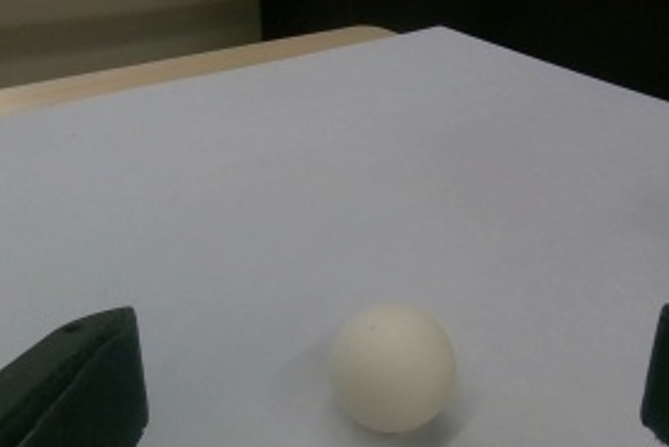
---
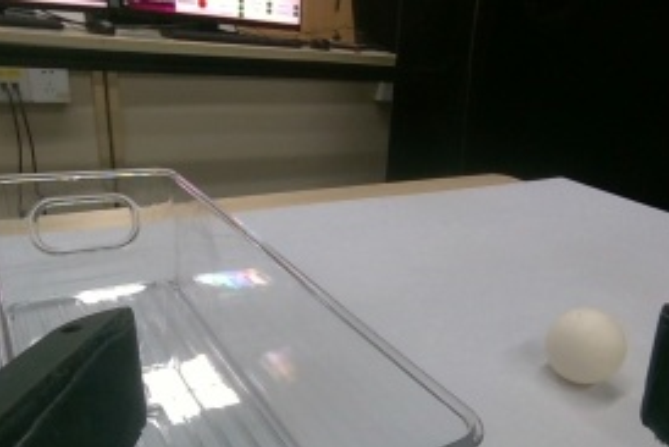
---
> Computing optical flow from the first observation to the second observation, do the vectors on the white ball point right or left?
right
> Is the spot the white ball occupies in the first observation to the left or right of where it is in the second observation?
left
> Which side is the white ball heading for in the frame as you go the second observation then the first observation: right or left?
left
